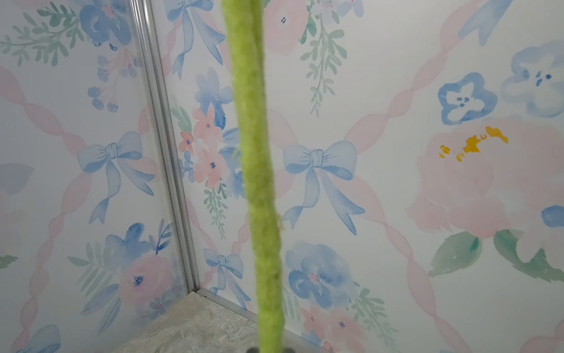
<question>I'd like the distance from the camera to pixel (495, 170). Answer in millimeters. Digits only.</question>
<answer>393</answer>
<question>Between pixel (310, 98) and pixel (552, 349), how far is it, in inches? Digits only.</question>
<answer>18.6</answer>
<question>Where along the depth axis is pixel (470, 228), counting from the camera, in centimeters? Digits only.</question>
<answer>42.4</answer>
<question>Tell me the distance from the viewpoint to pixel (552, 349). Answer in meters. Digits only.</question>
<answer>0.400</answer>
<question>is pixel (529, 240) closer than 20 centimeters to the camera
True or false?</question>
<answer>False</answer>
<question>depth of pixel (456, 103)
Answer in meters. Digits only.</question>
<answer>0.400</answer>
